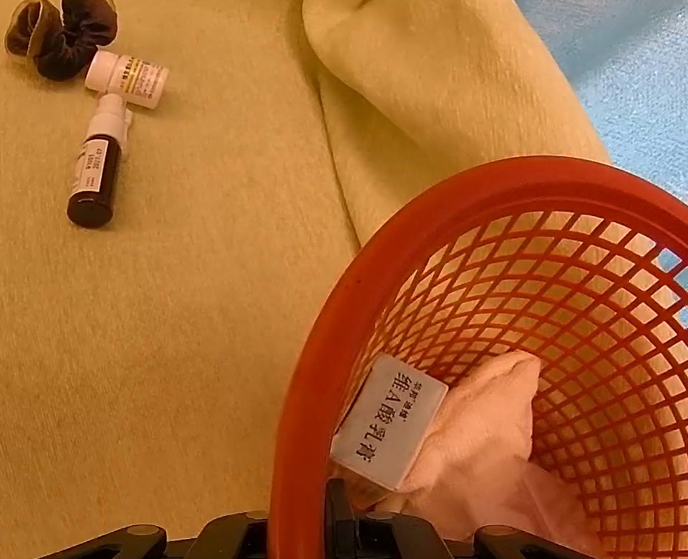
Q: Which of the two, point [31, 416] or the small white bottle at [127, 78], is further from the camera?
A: the small white bottle at [127, 78]
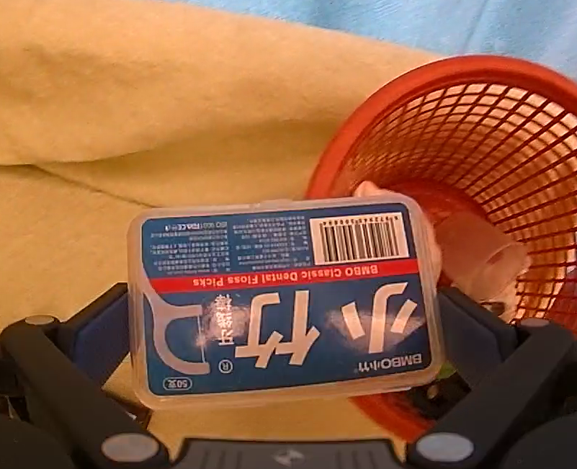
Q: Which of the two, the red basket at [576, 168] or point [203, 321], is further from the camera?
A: the red basket at [576, 168]
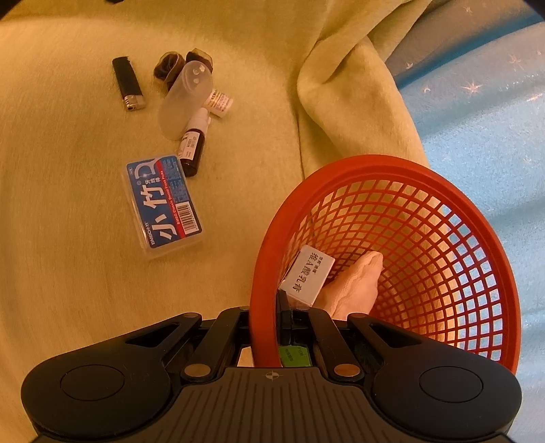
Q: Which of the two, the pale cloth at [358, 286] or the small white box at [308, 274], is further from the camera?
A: the pale cloth
